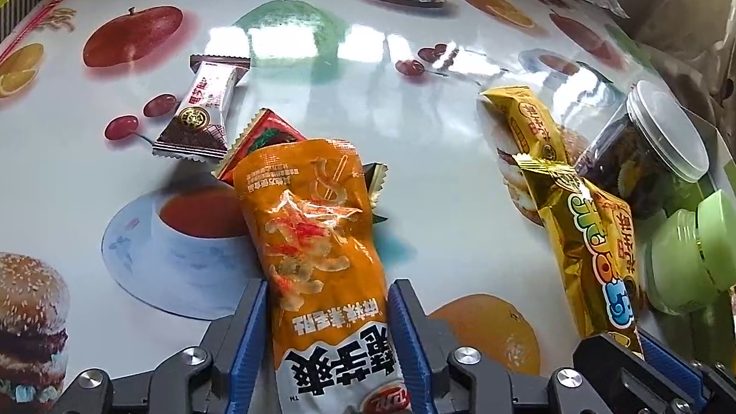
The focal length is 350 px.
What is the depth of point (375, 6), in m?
0.248
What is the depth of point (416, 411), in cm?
7.6
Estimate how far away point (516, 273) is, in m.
0.139
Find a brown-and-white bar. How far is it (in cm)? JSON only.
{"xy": [202, 112], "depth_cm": 15.3}
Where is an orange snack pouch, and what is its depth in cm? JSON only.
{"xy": [317, 227], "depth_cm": 12.3}
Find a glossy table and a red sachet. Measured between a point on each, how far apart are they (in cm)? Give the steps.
Glossy table: pixel (42, 170), depth ≈ 15.0 cm
Red sachet: pixel (271, 132), depth ≈ 15.2 cm
Difference across the image ≈ 13.6 cm
Depth difference = 15.2 - 15.0 = 0.2 cm
Total distance = sqrt(difference across the image^2 + depth difference^2) = sqrt(13.6^2 + 0.2^2) = 13.6 cm
